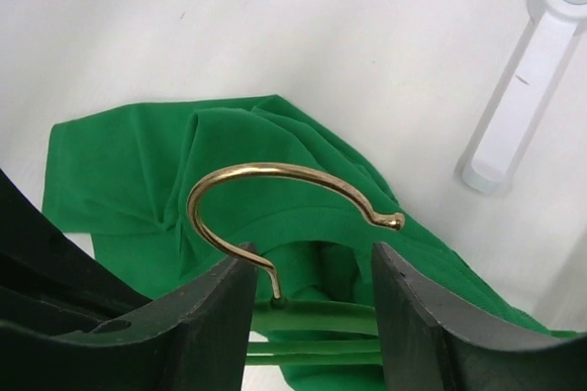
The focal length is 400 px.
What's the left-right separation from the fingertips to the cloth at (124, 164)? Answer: Probably 171 millimetres left.
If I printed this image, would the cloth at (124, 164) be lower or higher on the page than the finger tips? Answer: In the image, the cloth at (124, 164) appears higher than the finger tips.
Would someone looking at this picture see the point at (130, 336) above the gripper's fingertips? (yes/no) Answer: No.
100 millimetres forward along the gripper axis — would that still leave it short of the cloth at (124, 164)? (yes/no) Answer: yes
